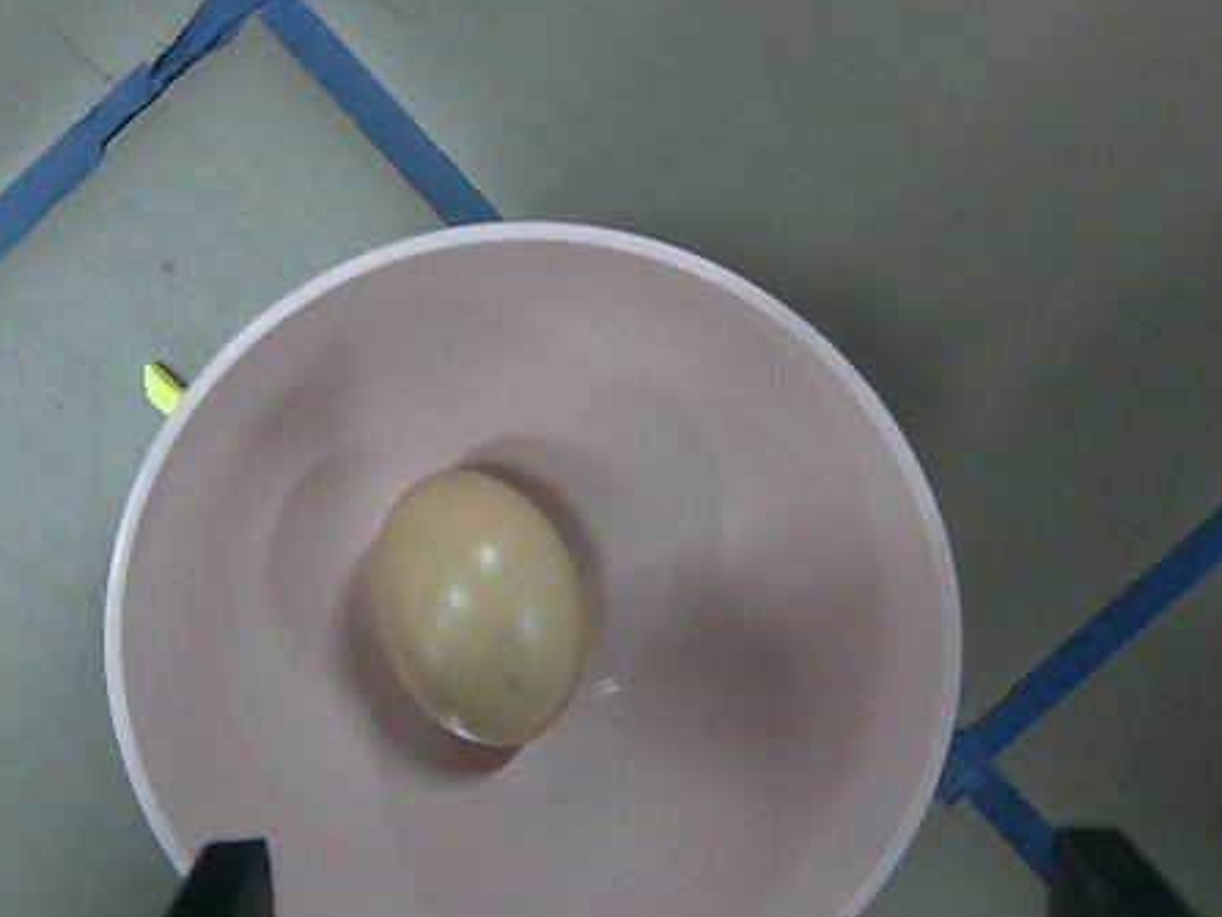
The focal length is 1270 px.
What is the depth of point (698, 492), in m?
0.28
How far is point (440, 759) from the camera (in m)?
0.28
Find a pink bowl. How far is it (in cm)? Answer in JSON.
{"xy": [591, 890], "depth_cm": 25.8}
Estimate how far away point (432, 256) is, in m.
0.22
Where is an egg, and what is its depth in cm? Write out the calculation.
Position in the image: (476, 588)
Edge pixels: (418, 483), (542, 731)
Apparent size = √((542 − 418)² + (731 − 483)²) = 277 px
True size ≈ 5.6 cm
Distance = focal length × true size ÷ apparent size = 1270 × 5.6 ÷ 277 = 25.7 cm
